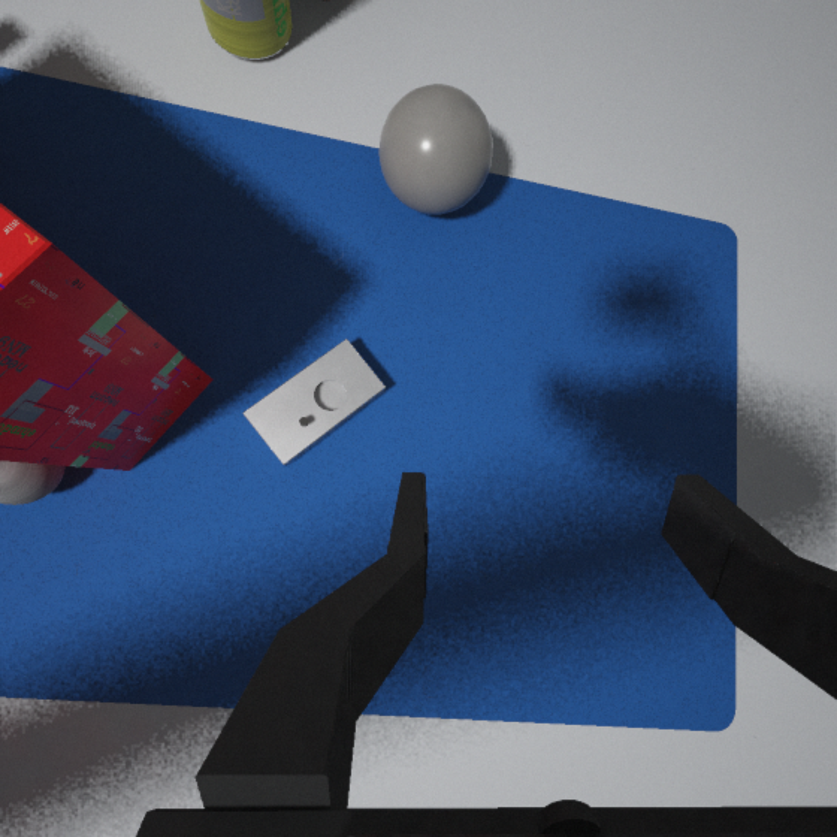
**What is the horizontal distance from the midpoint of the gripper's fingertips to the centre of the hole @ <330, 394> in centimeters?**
About 7.6cm

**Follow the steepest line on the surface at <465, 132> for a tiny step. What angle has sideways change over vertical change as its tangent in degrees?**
About 65°

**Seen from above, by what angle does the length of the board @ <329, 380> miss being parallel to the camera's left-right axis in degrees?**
About 39°

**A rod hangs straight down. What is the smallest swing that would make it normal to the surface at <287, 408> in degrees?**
About 0°

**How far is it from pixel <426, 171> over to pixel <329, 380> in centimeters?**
About 12.6cm

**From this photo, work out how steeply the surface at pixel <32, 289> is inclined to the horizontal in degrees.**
About 90°

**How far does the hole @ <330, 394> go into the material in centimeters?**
About 0.5cm

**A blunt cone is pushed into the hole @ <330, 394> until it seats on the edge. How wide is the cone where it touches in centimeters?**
About 1.8cm

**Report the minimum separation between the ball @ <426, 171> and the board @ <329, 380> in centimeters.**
About 8.8cm

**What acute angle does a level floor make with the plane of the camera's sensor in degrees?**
About 12°

